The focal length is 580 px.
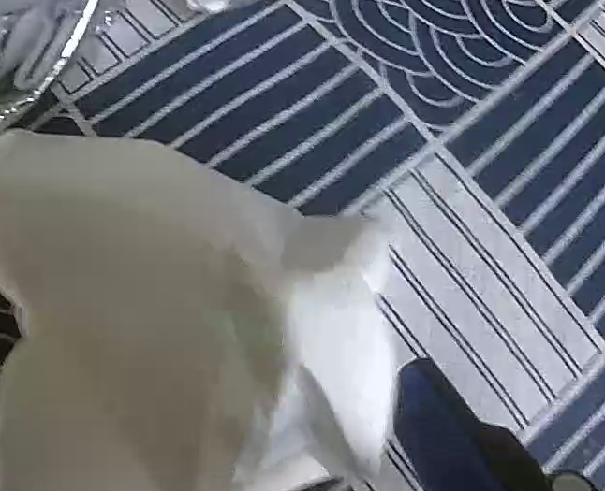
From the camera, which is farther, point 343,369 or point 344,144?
point 344,144

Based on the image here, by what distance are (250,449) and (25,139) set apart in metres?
0.073

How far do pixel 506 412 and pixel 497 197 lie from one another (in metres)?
0.057

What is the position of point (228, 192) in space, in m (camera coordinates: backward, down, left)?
(-0.095, -0.009, 0.012)

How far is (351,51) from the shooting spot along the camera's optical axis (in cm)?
16.2

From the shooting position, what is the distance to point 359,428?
0.088 m

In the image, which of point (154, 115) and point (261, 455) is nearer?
point (261, 455)

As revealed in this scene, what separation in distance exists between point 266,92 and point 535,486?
0.122 meters

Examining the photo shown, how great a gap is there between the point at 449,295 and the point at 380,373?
0.061 metres

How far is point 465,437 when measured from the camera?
0.090 m

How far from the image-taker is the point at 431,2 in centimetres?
17.0

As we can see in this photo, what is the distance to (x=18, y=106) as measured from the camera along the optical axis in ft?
0.330

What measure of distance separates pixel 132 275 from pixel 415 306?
0.076 m

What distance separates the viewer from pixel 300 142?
0.154 metres

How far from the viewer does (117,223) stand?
9.4 centimetres

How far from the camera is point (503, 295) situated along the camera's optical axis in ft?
0.478

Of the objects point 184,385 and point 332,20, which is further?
point 332,20

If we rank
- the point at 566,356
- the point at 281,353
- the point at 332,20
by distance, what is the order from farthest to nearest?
the point at 332,20 > the point at 566,356 > the point at 281,353

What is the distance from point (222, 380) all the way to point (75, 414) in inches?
1.38

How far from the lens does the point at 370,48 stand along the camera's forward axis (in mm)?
163

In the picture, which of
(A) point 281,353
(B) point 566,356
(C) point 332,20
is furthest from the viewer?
(C) point 332,20

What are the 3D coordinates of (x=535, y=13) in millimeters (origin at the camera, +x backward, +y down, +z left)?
(-172, -74, -83)

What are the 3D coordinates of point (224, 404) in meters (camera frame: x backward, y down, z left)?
(-0.091, 0.026, 0.012)
